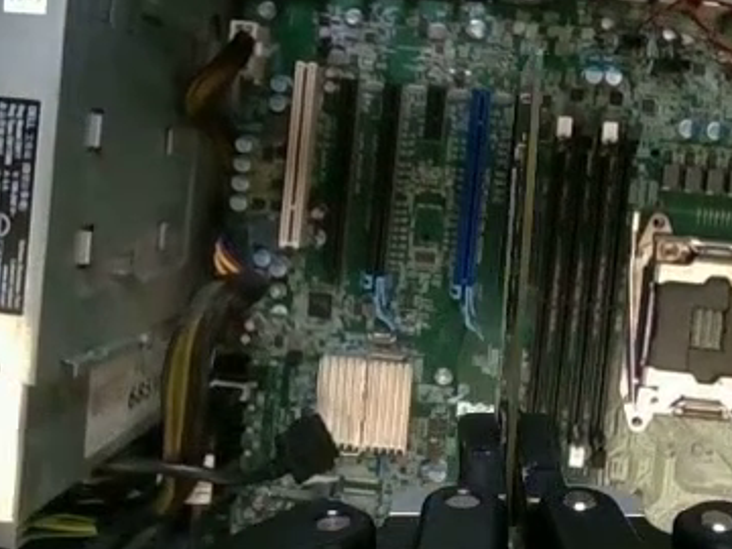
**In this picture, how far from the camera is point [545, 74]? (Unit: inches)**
14.2 in.

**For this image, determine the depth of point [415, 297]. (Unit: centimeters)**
38.0 cm.

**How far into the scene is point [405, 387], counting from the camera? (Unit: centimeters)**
37.8 cm.

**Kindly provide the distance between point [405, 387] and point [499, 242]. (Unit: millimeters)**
80 mm.

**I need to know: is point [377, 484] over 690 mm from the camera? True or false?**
False.

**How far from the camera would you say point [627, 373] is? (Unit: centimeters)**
36.7 cm.

